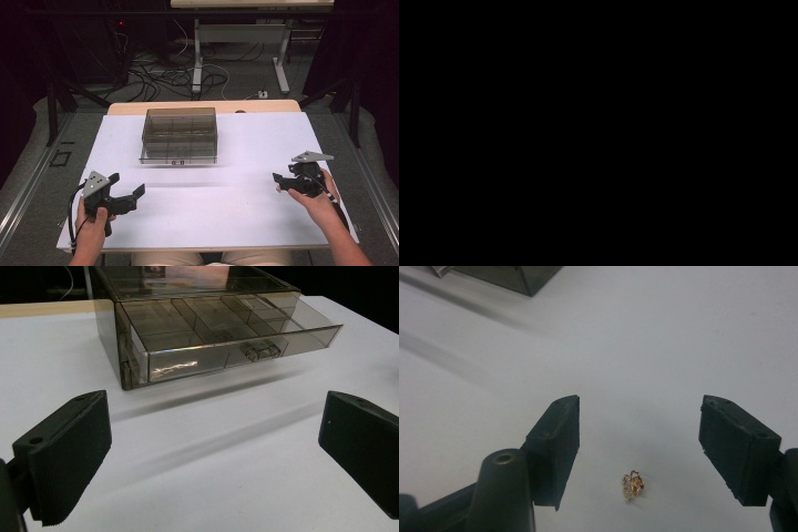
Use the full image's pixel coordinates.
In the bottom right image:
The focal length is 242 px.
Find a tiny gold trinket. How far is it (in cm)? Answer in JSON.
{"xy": [634, 485], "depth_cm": 15.8}
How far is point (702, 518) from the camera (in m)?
0.16
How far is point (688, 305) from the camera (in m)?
0.26
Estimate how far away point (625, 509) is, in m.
0.16
